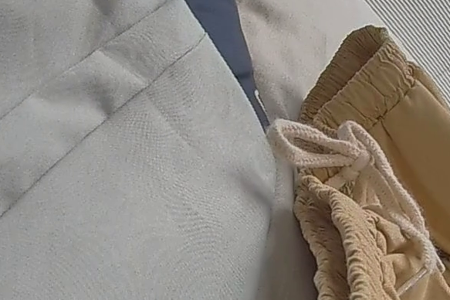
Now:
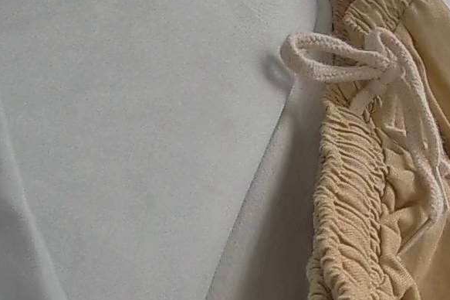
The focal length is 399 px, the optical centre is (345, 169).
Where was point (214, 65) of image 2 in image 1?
out of view
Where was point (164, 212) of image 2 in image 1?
out of view
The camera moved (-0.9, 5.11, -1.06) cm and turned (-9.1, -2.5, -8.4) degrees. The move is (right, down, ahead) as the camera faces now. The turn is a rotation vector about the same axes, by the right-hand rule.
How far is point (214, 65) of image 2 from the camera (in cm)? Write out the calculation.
In image 1: out of view, so can't triangulate
Depth ≈ 13.2 cm
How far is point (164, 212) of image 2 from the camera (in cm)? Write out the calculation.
In image 1: out of view, so can't triangulate
Depth ≈ 10.2 cm
